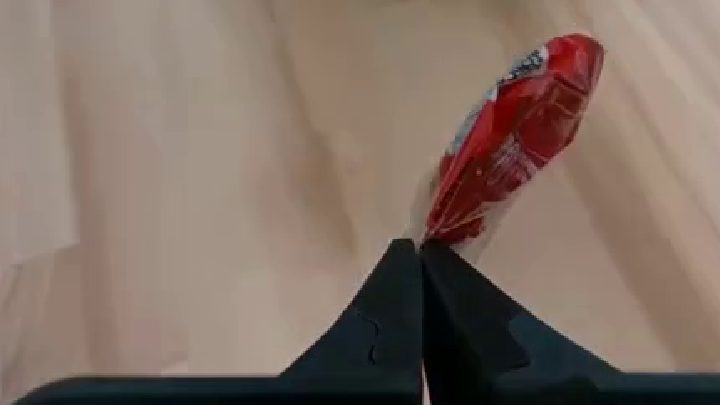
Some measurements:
Check whether the distance from the camera to the spot at pixel (339, 261) is below 11 cm. (Y/N)
N.
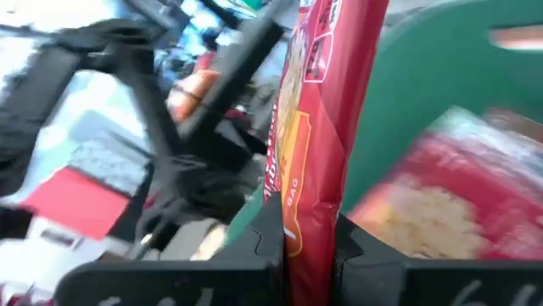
Check whether the distance from the camera to the spot at pixel (347, 221) is below 17 cm. (Y/N)
Y.
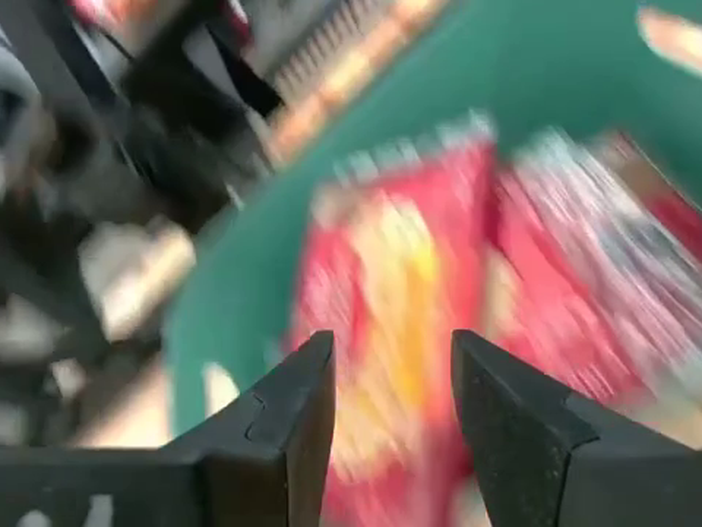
Check whether the distance from the camera to the spot at pixel (560, 439) is below 3.2 cm. (Y/N)
N.
